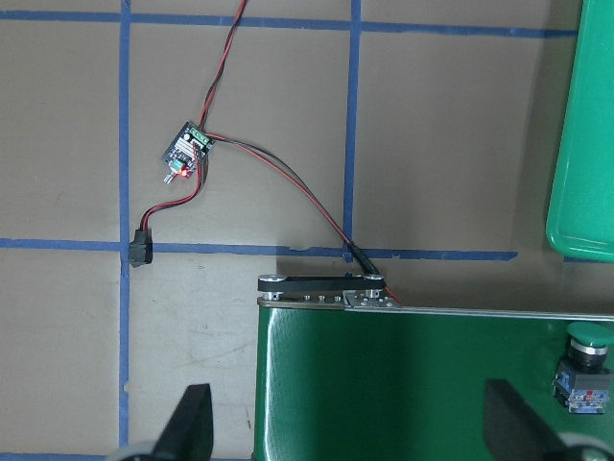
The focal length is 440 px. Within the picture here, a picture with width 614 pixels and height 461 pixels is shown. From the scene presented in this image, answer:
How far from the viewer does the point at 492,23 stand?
1.533 feet

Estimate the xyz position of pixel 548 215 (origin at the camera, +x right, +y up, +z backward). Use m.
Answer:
(0.246, 0.017, -0.459)

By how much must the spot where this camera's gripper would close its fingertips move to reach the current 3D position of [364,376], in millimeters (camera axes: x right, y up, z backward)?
(38, -77, -252)

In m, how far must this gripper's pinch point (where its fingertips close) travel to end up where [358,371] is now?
0.264

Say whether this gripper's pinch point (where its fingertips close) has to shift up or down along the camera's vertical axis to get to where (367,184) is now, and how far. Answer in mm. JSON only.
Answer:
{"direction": "up", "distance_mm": 108}

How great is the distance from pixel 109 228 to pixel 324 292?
241 mm

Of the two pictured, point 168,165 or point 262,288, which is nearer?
point 262,288

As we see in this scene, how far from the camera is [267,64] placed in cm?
46.6

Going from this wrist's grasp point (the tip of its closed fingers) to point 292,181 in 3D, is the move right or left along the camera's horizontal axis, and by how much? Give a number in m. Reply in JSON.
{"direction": "left", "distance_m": 0.031}

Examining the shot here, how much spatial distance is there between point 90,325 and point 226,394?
0.543 ft

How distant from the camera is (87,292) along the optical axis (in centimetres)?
47.9

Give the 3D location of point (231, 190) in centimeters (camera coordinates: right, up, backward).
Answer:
(-8.3, 4.4, -47.4)

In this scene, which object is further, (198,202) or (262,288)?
(198,202)

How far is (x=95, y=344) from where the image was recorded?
48.3cm

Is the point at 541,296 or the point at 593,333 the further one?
the point at 541,296

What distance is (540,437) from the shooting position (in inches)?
4.34

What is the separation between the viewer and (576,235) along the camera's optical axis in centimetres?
47.9

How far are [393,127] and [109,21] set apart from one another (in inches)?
12.43

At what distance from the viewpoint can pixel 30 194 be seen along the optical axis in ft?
1.546

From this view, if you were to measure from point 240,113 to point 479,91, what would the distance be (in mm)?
254

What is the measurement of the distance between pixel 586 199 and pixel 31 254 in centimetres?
59.9

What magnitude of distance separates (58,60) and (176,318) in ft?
0.977

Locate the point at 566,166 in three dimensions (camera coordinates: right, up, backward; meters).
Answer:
(0.262, 0.067, -0.453)

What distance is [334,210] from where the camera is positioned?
0.477 metres

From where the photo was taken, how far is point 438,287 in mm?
484
